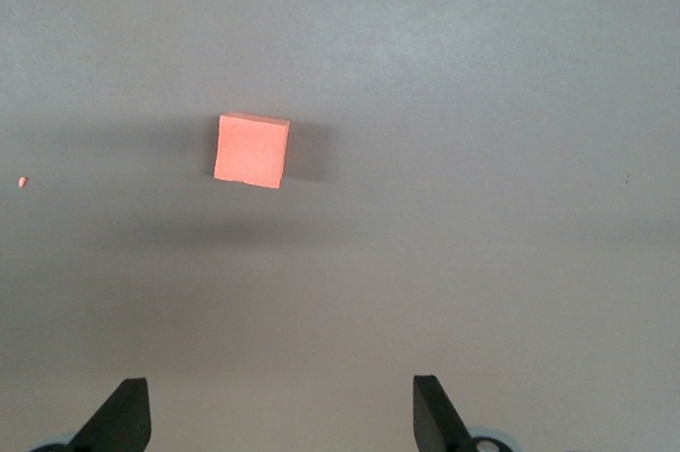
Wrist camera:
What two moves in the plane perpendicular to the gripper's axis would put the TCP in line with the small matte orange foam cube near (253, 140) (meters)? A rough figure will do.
Left: 0.04 meters, up: 0.10 meters

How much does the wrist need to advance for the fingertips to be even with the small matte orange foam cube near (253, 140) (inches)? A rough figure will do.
10 inches

